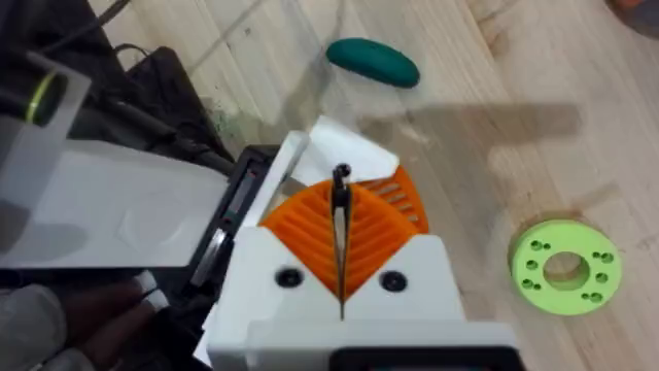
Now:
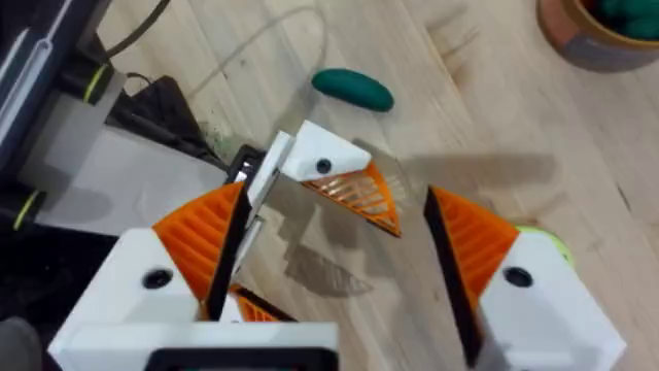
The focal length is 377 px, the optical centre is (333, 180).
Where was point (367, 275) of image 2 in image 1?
hidden
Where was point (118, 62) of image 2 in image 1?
[110, 31]
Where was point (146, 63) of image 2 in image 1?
[142, 31]
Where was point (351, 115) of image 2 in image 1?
[371, 92]
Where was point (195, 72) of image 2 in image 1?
[195, 42]
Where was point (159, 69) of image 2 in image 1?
[155, 39]
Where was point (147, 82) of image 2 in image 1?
[143, 54]
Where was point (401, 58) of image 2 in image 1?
[429, 24]
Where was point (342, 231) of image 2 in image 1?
hidden
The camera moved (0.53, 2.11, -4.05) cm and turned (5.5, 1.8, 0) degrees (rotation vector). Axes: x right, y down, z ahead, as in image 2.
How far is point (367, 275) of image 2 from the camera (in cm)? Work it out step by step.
Match in image 1: hidden, so can't triangulate
Depth by eye ≈ 43.2 cm
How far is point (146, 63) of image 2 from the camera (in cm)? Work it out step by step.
Match in image 1: (142, 31)
Lens distortion: small
Without the rotation = (142, 31) rotated by (-5.5, -1.8, 0) degrees = (133, 69)
Disparity in x = 133 - 146 = -13 px
Pixels from centre = 133 - 333 = -200 px
Depth = (focal length × move right - pixels from centre × move ahead) / disparity = (377 × 0.53 - (-200) × (-4.05)) / (-13) = (199.81 - 810) / (-13) = -610.19 / (-13) = 46.9 cm
